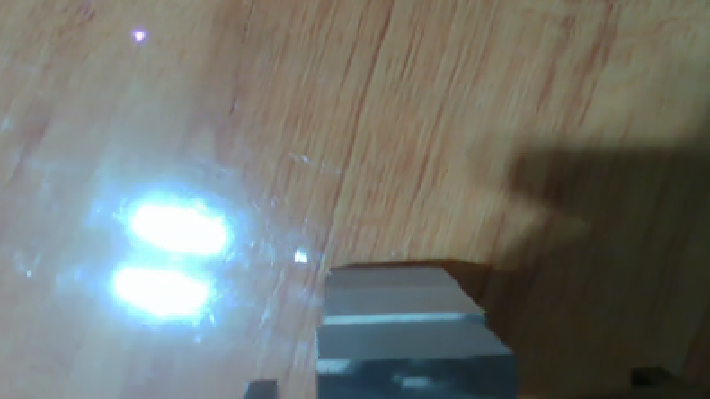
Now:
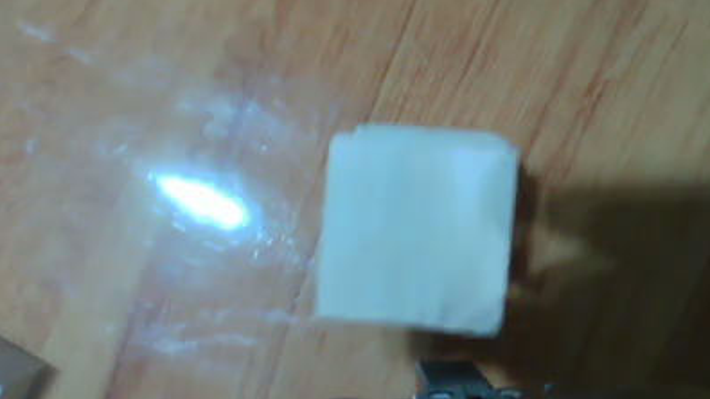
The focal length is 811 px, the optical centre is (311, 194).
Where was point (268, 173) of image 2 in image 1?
[228, 317]
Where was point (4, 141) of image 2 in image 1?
out of view
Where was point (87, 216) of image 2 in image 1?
[43, 386]
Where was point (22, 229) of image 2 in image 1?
out of view
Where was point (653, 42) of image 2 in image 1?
[601, 138]
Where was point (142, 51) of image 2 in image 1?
[82, 206]
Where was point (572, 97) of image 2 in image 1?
[528, 203]
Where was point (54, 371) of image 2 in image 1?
out of view
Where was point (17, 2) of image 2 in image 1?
out of view
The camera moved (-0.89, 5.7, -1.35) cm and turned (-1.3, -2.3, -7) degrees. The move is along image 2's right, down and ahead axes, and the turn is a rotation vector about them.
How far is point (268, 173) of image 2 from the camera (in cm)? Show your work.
Match in image 1: (228, 317)
Lens distortion: small
Without the rotation = (228, 317) rotated by (1.3, 2.3, 7) degrees = (248, 289)
Disparity in y = 289 - 173 = 116 px
Pixels from centre = 289 - 194 = 95 px
Depth = (focal length * move down - pixels from centre * move ahead) / disparity = (811 * 5.7 - 95 * (-1.35)) / 116 = (4622.7 - (-128.25)) / 116 = 4750.95 / 116 = 41.0 cm
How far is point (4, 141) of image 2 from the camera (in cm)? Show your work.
Match in image 1: out of view, so can't triangulate
Estimated depth ~ 41.5 cm
